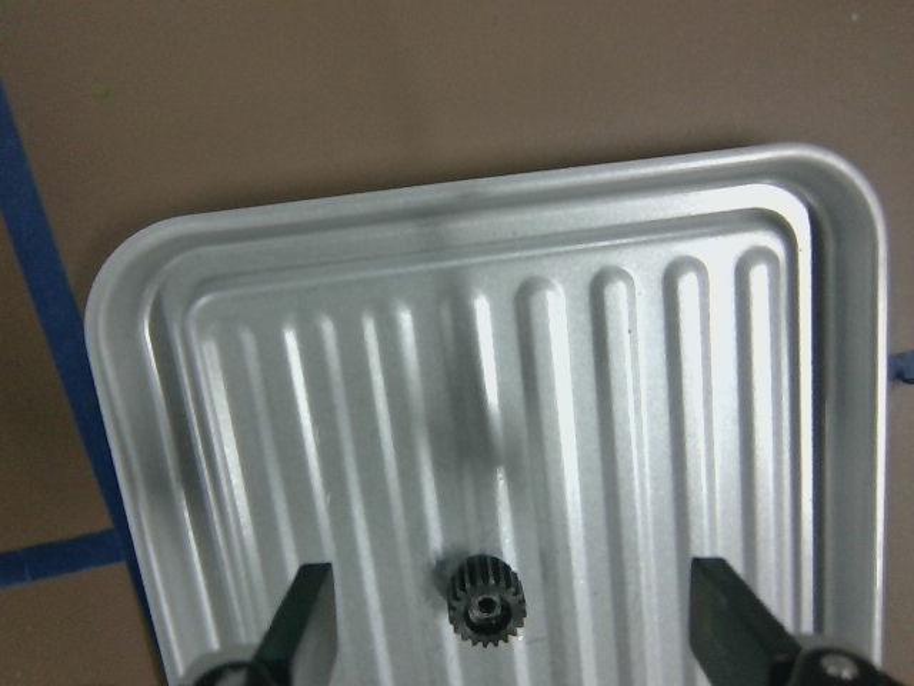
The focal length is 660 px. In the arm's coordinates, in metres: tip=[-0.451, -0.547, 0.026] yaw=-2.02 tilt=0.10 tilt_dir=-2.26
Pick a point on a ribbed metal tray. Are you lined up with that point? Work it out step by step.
Ribbed metal tray: at (589, 375)
Going straight down, the gripper lands at: (491, 531)
Gap right in the image ~ 0.027 m
Gap up in the image ~ 0.044 m
Image right, in the arm's axes = (cos(yaw), sin(yaw)) = (cos(-2.02), sin(-2.02)) = (-0.434, -0.901)
Image up, in the arm's axes = (-sin(yaw), cos(yaw)) = (0.901, -0.434)
Move = gap right * image right + gap up * image up = 0.027 * (-0.434, -0.901) + 0.044 * (0.901, -0.434) = (0.028, -0.043) m
Goal = tip + move = (-0.451, -0.547) + (0.028, -0.043) = (-0.423, -0.590) m
Length of the move = sqrt(0.028**2 + (-0.043)**2) = 0.051 m
Lined up (within 0.02 m)? 0.051 >= 0.02, so no
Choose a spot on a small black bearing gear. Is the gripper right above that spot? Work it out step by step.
Small black bearing gear: at (487, 606)
Going straight down, the gripper lands at: (491, 531)
Gap right in the image ~ -0.002 m
Gap up in the image ~ -0.020 m
Image right, in the arm's axes = (cos(yaw), sin(yaw)) = (cos(-2.02), sin(-2.02)) = (-0.434, -0.901)
Image up, in the arm's axes = (-sin(yaw), cos(yaw)) = (0.901, -0.434)
Move = gap right * image right + gap up * image up = -0.002 * (-0.434, -0.901) + (-0.020) * (0.901, -0.434) = (-0.017, 0.010) m
Goal = tip + move = (-0.451, -0.547) + (-0.017, 0.010) = (-0.468, -0.537) m
Length of the move = sqrt((-0.017)**2 + 0.010**2) = 0.01972 m
Lined up (within 0.02 m)? 0.01972 < 0.02, so yes
